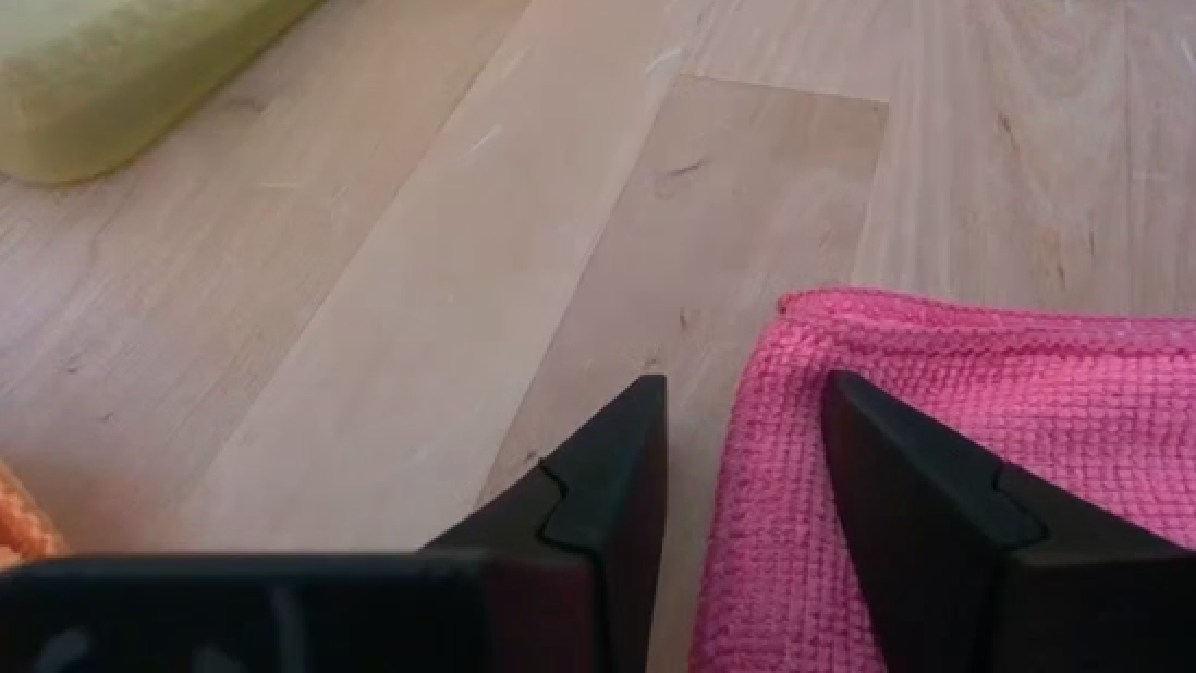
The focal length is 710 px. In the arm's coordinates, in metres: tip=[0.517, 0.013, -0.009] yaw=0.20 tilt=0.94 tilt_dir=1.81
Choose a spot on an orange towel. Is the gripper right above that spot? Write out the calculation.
Orange towel: pixel (18, 530)
Where the gripper would land: (750, 409)
Gap right in the picture: about -0.098 m
Gap up in the picture: about -0.021 m
Picture right, in the arm's axes = (cos(yaw), sin(yaw)) = (cos(0.20), sin(0.20)) = (0.980, 0.199)
Picture up, in the arm's axes = (-sin(yaw), cos(yaw)) = (-0.199, 0.980)
Move = gap right * picture right + gap up * picture up = -0.098 * (0.980, 0.199) + (-0.021) * (-0.199, 0.980) = (-0.092, -0.040) m
New position = tip + move = (0.517, 0.013) + (-0.092, -0.040) = (0.425, -0.027) m
Length of the move = sqrt((-0.092)^2 + (-0.040)^2) = 0.100 m
Lined up (within 0.02 m)? 0.100 >= 0.02, so no
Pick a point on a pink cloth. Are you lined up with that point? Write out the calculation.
Pink cloth: pixel (1194, 421)
Where the gripper would land: (750, 409)
Gap right in the picture: about 0.062 m
Gap up in the picture: about -0.007 m
Picture right, in the arm's axes = (cos(yaw), sin(yaw)) = (cos(0.20), sin(0.20)) = (0.980, 0.199)
Picture up, in the arm's axes = (-sin(yaw), cos(yaw)) = (-0.199, 0.980)
Move = gap right * picture right + gap up * picture up = 0.062 * (0.980, 0.199) + (-0.007) * (-0.199, 0.980) = (0.062, 0.005) m
New position = tip + move = (0.517, 0.013) + (0.062, 0.005) = (0.579, 0.018) m
Length of the move = sqrt(0.062^2 + 0.005^2) = 0.062 m
Lined up (within 0.02 m)? 0.062 >= 0.02, so no
